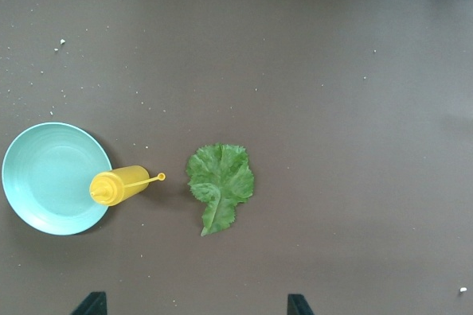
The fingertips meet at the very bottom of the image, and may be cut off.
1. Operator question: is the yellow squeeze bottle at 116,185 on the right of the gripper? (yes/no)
No.
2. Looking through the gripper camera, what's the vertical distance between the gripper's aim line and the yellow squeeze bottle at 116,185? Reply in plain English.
Should be 36 millimetres up.
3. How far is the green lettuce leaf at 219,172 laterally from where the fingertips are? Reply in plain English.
13 millimetres right or so.
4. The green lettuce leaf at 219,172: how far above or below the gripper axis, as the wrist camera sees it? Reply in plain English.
Move 45 millimetres up.
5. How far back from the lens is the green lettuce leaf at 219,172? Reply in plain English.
Roughly 543 millimetres from the viewpoint.
